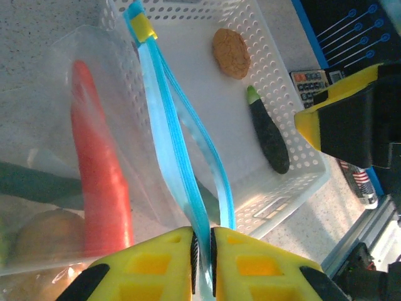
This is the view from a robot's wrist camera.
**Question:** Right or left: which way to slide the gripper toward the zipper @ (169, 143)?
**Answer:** Left.

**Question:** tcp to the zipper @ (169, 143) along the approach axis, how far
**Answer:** 0.015 m forward.

